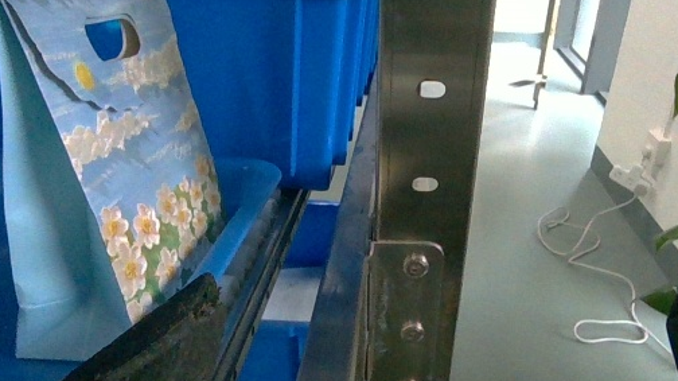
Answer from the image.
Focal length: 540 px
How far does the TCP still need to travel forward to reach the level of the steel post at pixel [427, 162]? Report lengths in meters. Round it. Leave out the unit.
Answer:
0.16
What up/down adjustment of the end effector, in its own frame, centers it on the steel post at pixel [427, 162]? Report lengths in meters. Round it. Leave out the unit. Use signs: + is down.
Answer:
0.06
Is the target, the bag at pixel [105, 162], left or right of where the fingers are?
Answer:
left
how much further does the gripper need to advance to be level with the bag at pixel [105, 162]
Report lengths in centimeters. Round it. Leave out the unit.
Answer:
12
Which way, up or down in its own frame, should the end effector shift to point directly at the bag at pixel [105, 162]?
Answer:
down
